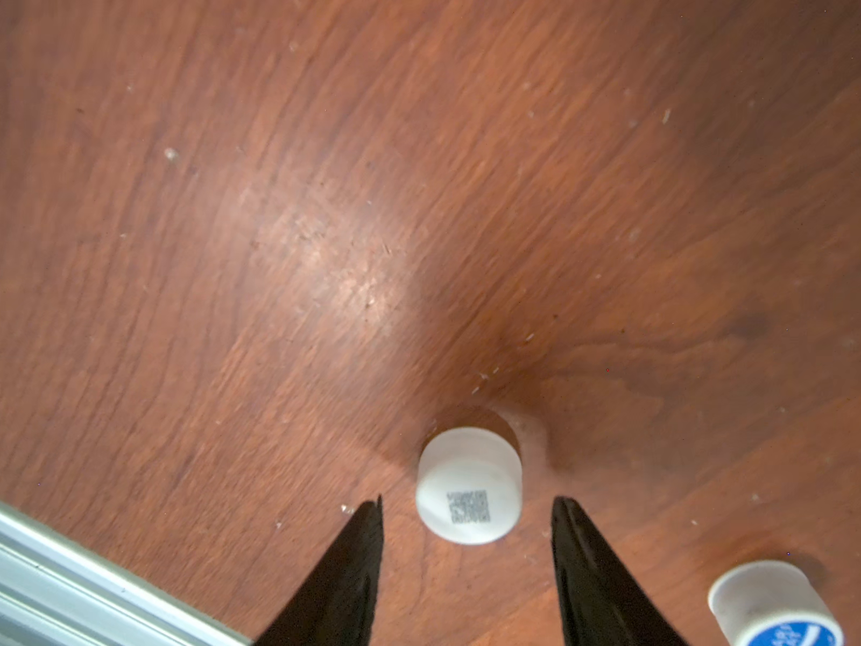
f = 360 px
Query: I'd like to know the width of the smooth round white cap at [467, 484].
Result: Approximately 1.1 in.
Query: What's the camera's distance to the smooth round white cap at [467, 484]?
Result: That's 3.5 in.
